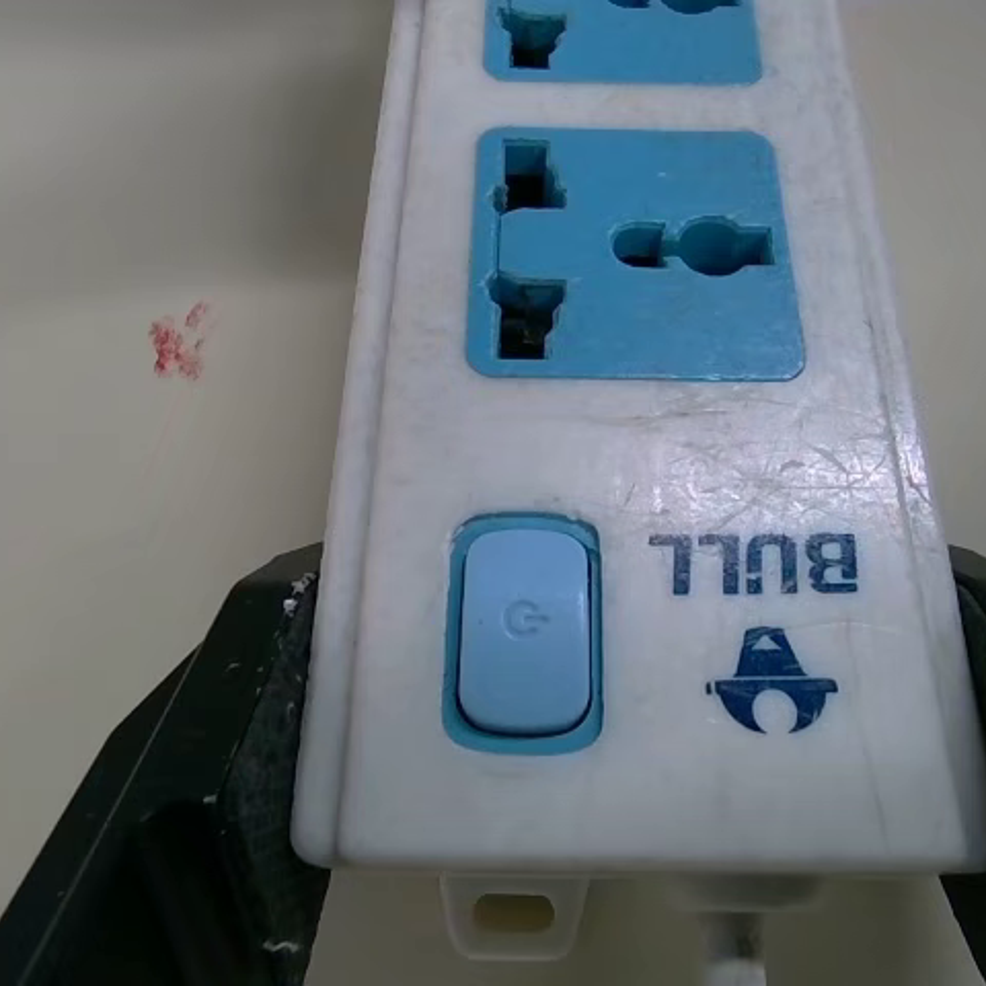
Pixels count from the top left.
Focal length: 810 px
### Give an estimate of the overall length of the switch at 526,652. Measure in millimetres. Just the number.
18

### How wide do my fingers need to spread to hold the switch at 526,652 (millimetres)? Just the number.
11

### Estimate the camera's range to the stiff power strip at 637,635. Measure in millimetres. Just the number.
70

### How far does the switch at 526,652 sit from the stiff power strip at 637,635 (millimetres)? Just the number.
10

